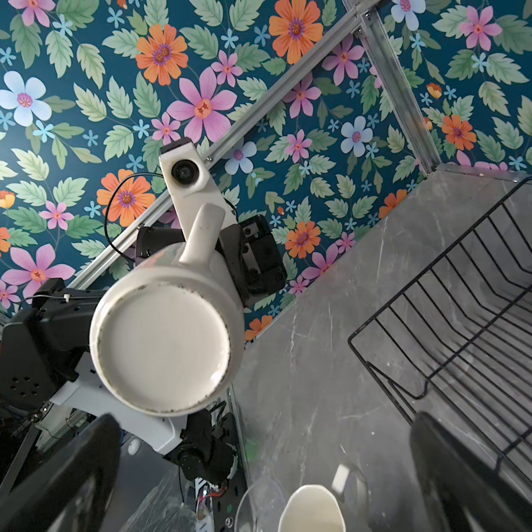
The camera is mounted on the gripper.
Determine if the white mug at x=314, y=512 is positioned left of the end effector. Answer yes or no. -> No
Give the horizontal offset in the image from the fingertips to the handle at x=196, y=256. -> 3.4 cm to the left
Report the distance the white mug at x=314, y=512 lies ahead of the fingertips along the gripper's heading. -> 12.1 cm
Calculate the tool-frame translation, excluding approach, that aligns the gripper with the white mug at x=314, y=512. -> 6.5 cm to the right, then 30.5 cm down
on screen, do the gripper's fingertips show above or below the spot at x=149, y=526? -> Above
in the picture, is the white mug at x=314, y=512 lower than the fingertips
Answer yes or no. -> Yes
